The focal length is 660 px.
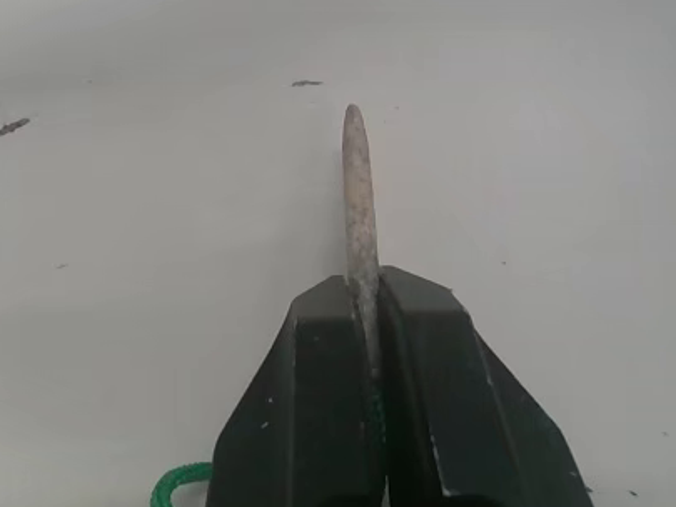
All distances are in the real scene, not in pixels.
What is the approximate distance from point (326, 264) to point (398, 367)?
0.136 ft

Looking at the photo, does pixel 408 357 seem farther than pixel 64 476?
No

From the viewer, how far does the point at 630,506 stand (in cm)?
9.6

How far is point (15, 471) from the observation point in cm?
9.7

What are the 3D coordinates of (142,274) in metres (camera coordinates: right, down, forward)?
(-0.034, 0.004, 0.114)

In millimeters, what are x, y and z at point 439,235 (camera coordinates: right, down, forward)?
(18, -3, 116)

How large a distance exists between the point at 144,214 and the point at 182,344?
28 mm

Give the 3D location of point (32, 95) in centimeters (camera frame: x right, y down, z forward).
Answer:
(-6.6, -3.4, 13.6)

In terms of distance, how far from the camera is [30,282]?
0.114 meters

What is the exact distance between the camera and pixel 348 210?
109mm

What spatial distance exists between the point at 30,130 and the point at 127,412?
0.066 metres

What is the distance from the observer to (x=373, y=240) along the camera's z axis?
0.102 metres

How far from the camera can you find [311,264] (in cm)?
11.3

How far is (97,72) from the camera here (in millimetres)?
139

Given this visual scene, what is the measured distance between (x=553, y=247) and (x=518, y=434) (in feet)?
0.190

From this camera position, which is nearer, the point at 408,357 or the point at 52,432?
the point at 408,357

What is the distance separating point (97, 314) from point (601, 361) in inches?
3.28

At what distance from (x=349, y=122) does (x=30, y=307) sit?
0.066m

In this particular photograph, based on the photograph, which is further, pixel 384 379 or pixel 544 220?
pixel 544 220

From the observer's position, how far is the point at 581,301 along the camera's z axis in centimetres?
11.2

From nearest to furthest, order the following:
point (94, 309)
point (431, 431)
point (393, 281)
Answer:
point (431, 431), point (393, 281), point (94, 309)

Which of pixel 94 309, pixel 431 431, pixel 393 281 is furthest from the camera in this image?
pixel 94 309

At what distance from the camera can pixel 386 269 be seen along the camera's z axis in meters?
0.092
